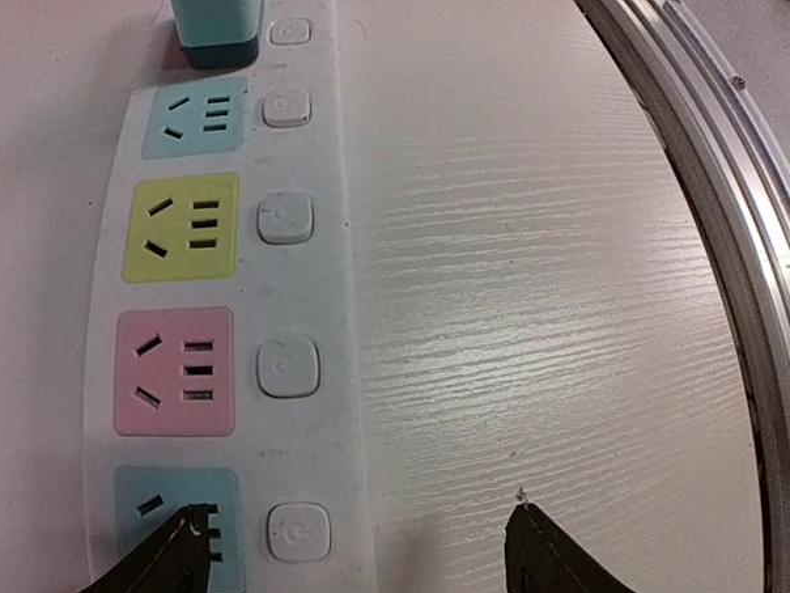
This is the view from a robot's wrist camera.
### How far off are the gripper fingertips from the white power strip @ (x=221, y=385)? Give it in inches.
2.0 in

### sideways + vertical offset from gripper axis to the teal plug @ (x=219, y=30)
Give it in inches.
2.0 in left / 4.7 in up

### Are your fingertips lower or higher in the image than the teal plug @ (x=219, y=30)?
lower

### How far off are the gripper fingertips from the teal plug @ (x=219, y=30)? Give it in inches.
6.6 in

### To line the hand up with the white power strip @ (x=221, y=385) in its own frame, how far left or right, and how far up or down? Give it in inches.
1.4 in left / 0.9 in up

